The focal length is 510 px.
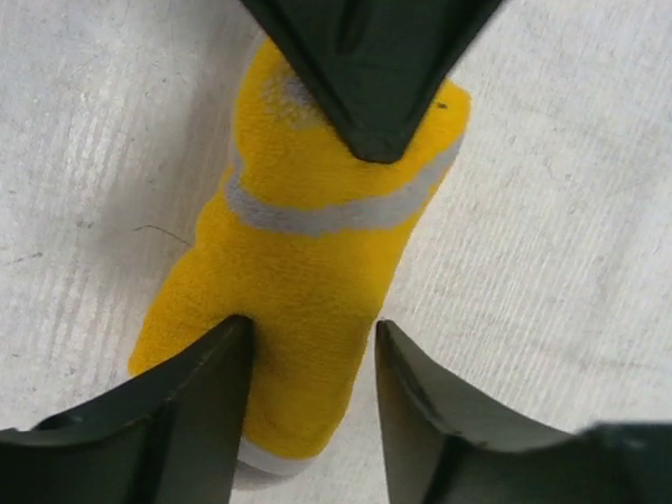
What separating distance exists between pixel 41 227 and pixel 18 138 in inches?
1.04

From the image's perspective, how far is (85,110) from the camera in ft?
0.50

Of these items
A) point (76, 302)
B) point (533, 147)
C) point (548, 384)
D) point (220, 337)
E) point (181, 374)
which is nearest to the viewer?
point (181, 374)

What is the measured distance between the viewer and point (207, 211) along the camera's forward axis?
13.9 cm

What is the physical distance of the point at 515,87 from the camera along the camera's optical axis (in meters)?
0.19

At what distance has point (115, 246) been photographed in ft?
0.53

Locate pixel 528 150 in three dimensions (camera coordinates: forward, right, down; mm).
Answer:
(194, 72, -38)

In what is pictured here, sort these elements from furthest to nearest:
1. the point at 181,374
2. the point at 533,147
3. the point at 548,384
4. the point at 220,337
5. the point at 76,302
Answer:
the point at 548,384, the point at 533,147, the point at 76,302, the point at 220,337, the point at 181,374

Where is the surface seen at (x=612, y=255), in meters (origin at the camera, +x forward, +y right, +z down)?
(0.216, 0.116, 0.002)

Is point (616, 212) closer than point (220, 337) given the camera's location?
No

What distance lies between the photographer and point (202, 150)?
0.16 m

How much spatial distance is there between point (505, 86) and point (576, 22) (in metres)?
0.04

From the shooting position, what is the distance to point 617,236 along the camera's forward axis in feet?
0.70

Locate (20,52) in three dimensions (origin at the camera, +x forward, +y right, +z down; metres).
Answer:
(0.144, -0.089, -0.056)

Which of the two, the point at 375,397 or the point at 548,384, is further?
the point at 548,384

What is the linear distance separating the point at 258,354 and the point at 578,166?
144 millimetres

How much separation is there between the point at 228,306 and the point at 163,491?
0.06m

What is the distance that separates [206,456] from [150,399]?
0.089 feet

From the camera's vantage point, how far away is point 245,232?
13.2cm

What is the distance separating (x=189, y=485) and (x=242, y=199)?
0.07m

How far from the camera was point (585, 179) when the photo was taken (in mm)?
204

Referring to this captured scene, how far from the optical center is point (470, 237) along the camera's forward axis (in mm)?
195

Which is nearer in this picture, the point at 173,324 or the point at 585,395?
the point at 173,324
